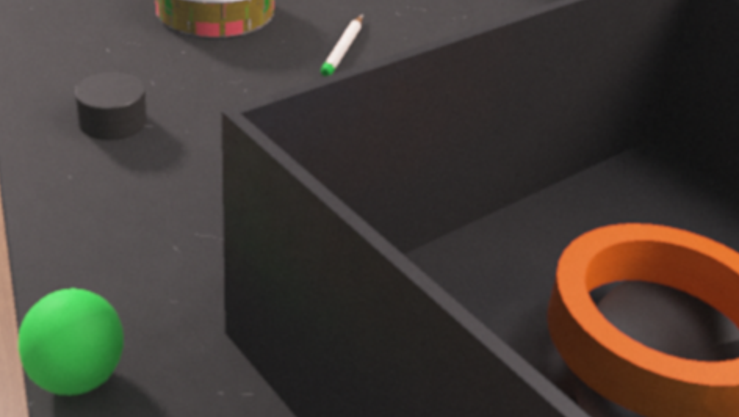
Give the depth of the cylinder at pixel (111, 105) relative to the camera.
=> 0.536 meters
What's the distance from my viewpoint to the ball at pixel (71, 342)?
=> 0.376 meters
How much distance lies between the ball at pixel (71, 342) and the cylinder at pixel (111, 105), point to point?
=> 0.198 meters
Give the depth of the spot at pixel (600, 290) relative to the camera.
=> 0.476 meters
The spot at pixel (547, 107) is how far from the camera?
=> 0.497 meters
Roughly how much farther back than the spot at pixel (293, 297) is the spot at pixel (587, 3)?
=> 0.104 meters
